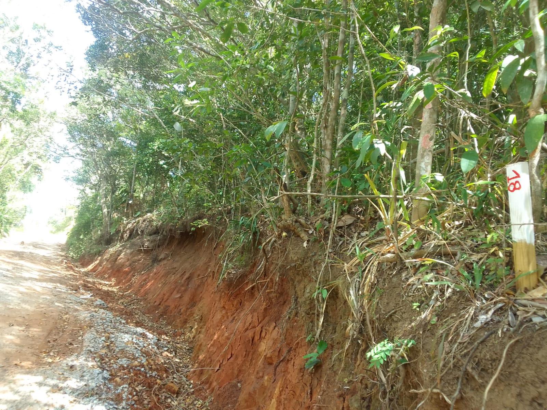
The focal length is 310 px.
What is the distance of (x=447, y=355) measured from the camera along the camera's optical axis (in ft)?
6.73

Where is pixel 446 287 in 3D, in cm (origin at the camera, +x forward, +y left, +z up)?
(235, -131, -63)

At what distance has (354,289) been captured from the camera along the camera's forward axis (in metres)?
3.00

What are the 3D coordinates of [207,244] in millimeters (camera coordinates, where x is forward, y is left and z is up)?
(8469, 1816, -1088)

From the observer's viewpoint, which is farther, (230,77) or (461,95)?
(230,77)

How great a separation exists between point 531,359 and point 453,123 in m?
2.54

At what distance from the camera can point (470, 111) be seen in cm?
313

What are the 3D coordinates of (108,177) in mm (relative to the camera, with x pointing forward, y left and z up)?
(16859, 8971, 1478)

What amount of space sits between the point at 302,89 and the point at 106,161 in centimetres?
1513

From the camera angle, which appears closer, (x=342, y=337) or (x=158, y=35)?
(x=342, y=337)

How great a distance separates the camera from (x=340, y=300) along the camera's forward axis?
343 cm

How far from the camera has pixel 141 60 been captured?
9.65 metres

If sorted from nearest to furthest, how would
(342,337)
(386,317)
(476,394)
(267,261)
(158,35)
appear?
(476,394)
(386,317)
(342,337)
(267,261)
(158,35)

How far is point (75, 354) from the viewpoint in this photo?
4.80 metres

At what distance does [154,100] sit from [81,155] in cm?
1179

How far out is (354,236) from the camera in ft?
11.9

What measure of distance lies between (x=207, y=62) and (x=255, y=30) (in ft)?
3.09

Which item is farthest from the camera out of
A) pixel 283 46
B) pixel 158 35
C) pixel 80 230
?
pixel 80 230

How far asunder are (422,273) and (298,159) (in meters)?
2.65

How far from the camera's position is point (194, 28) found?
209 inches

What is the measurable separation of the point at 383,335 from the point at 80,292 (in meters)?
8.93

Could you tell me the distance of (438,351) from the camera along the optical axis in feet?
6.94
